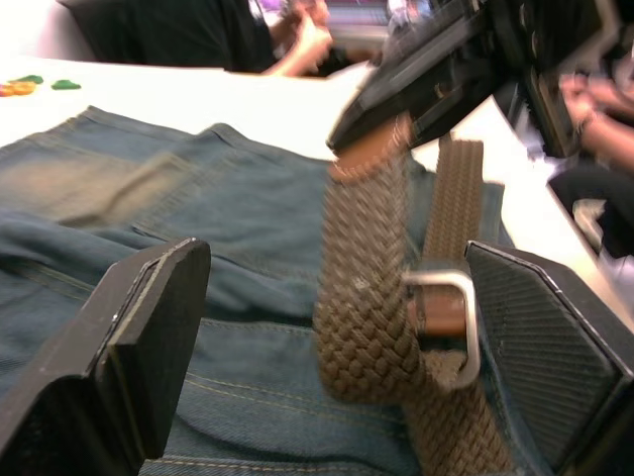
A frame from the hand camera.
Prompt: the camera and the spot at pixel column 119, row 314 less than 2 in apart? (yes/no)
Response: no

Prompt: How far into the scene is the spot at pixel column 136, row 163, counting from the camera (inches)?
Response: about 14.9 in

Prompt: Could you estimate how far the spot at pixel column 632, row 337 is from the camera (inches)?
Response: about 2.4 in

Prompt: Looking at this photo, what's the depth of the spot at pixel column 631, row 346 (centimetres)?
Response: about 6.0 cm

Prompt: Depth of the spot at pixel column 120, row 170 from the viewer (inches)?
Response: about 14.4 in

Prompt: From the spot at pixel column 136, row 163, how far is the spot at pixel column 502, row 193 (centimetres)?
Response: about 34.4 cm

